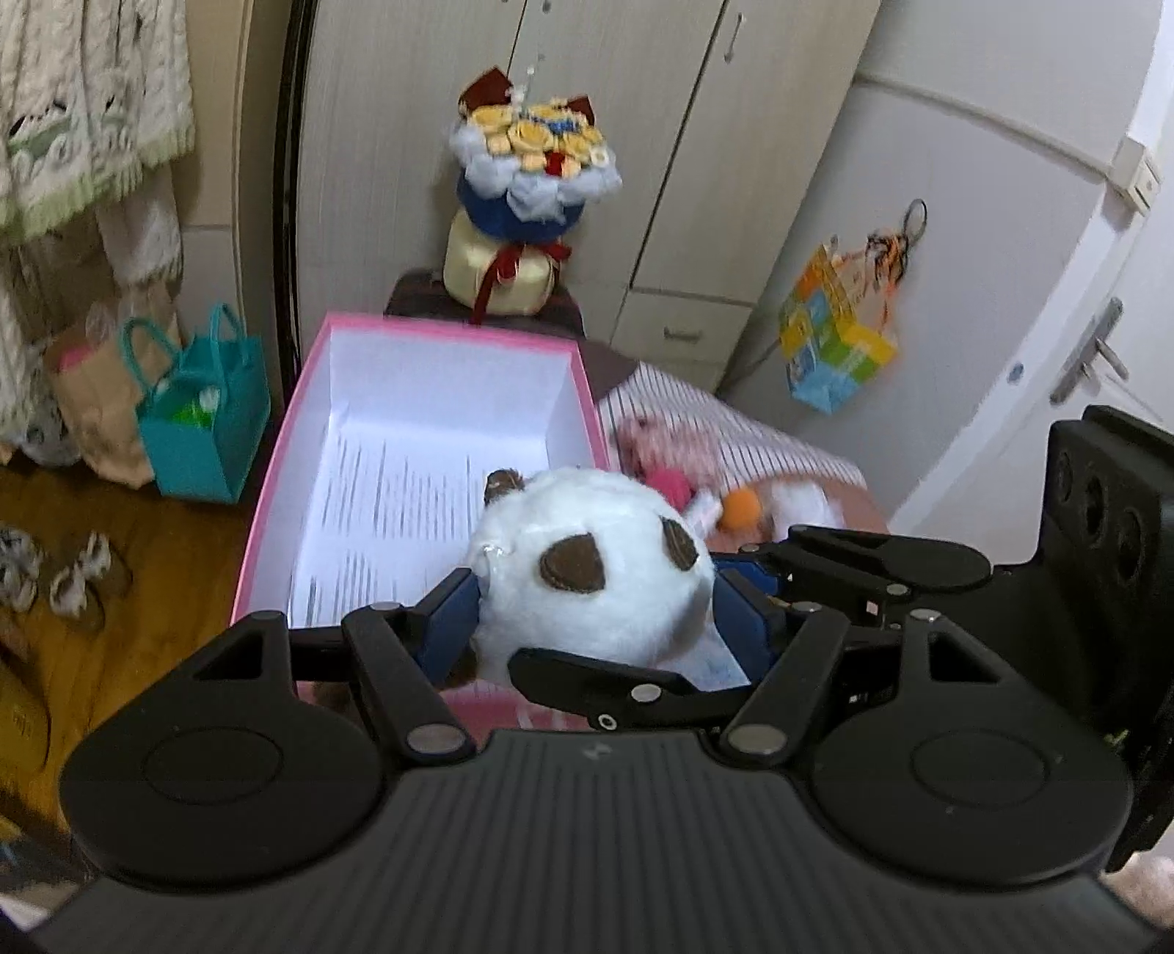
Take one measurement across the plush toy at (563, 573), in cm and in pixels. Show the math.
Physical span ≈ 6.5 cm
Edges: (479, 579), (712, 564)
Apparent span = sqrt((712 - 479)^2 + (579 - 564)^2) = 233 px
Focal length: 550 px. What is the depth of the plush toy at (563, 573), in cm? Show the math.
Distance from the camera = focal length * physical span / apparent span = 550 * 6.5 / 233 = 15.3 cm
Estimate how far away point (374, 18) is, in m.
0.632
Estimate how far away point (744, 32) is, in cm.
78.2
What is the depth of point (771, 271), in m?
1.220
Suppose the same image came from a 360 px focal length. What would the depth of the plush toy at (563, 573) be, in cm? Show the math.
Distance from the camera = focal length * physical span / apparent span = 360 * 6.5 / 233 = 10.0 cm
